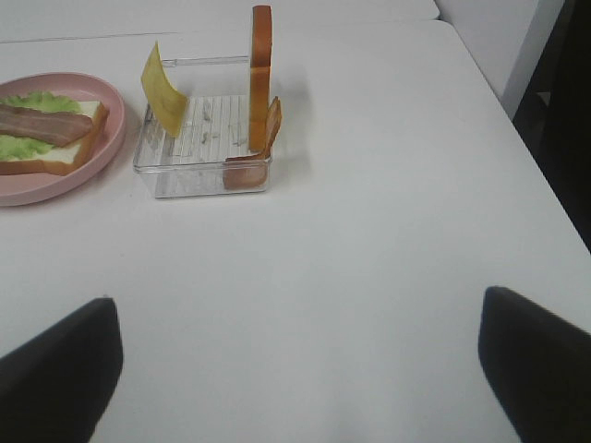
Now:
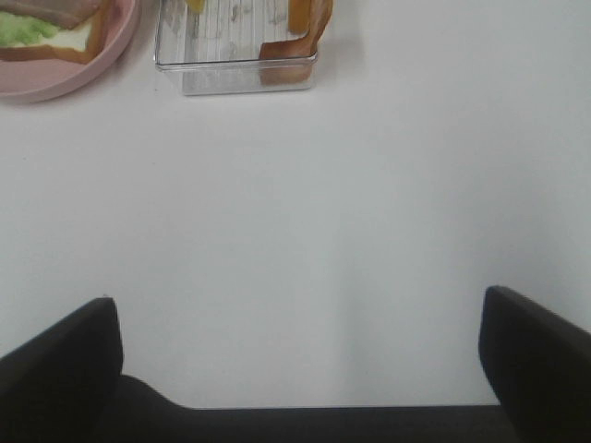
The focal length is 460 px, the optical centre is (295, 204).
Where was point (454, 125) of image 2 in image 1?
[389, 216]
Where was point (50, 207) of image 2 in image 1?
[18, 292]
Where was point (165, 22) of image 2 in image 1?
[146, 139]
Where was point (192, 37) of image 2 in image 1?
[167, 155]
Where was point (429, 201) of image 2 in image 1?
[372, 276]
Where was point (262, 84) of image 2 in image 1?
[225, 187]
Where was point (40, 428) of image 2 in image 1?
on the gripper
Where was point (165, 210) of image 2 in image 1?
[129, 292]
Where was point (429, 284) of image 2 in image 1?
[377, 348]
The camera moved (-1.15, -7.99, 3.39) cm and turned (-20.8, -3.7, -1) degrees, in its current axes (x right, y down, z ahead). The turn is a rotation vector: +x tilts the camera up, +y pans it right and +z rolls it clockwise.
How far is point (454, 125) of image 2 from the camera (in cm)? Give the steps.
Match in image 1: (389, 216)
Lens distortion: small
Without the rotation = (389, 216) rotated by (20.8, 3.7, 1) degrees = (429, 44)
Disparity in y = 44 − 125 = -81 px
Pixels from centre = 44 − 204 = -160 px
Depth = (focal length × move down − pixels from centre × move ahead) ÷ disparity = (460 × (-7.99) − (-160) × 3.39) ÷ (-81) = (-3675.4 − (-542.4)) ÷ (-81) = -3133 ÷ (-81) = 38.7 cm
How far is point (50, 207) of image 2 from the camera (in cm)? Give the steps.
Match in image 1: (18, 292)
Lens distortion: small
Without the rotation = (18, 292) rotated by (20.8, 3.7, 1) degrees = (57, 119)
Disparity in y = 119 − 207 = -88 px
Pixels from centre = 119 − 204 = -85 px
Depth = (focal length × move down − pixels from centre × move ahead) ÷ disparity = (460 × (-7.99) − (-85) × 3.39) ÷ (-88) = (-3675.4 − (-288.15)) ÷ (-88) = -3387.25 ÷ (-88) = 38.5 cm
